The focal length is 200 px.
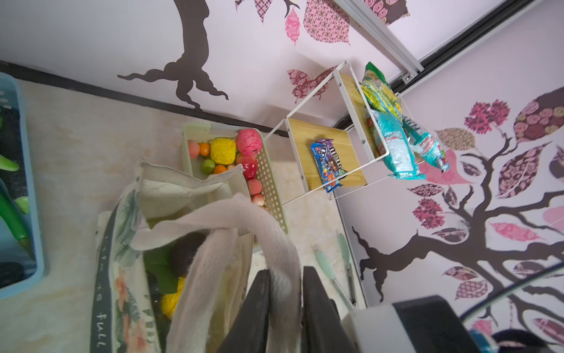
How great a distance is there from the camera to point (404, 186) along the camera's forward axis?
663mm

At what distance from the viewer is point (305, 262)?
0.588 m

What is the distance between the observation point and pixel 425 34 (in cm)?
54.5

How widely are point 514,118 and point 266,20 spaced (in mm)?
638

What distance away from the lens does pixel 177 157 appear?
47.9 centimetres

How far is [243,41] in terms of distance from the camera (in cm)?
45.8

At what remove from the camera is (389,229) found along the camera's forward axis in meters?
0.693

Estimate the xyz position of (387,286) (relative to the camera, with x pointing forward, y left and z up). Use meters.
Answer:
(0.689, -0.361, -0.389)

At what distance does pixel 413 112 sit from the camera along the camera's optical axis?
2.152ft

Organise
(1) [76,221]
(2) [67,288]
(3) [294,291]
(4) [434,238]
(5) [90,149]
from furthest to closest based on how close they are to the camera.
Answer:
(4) [434,238] > (5) [90,149] > (1) [76,221] > (2) [67,288] > (3) [294,291]

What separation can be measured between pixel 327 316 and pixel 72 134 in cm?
53.2

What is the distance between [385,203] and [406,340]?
712mm

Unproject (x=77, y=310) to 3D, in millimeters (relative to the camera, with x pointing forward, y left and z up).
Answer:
(300, 315, -203)

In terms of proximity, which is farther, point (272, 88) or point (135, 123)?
point (272, 88)

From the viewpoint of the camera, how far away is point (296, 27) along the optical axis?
0.458 meters

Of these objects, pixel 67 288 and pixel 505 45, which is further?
pixel 505 45

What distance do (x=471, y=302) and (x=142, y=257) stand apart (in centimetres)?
76.2

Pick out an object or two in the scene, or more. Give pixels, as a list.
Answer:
- cream strap (244, 214)
